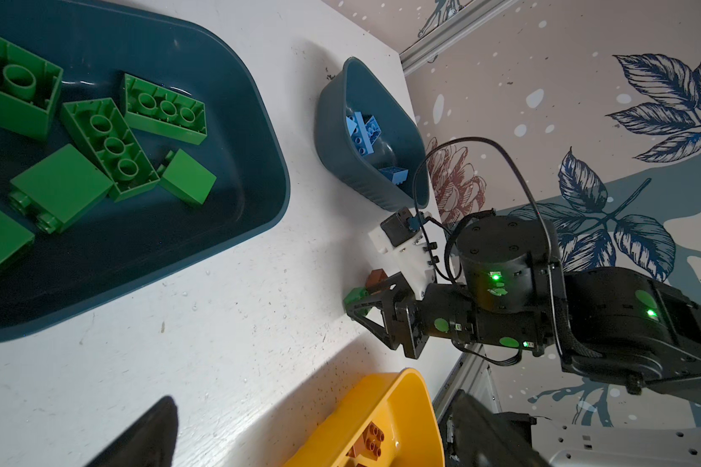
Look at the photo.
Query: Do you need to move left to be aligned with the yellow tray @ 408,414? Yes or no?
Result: no
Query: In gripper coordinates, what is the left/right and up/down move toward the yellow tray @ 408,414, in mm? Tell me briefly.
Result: It's 133 millimeters to the right and 288 millimeters down.
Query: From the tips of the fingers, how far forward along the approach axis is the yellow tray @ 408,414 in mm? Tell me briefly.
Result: Looks like 193 millimeters.
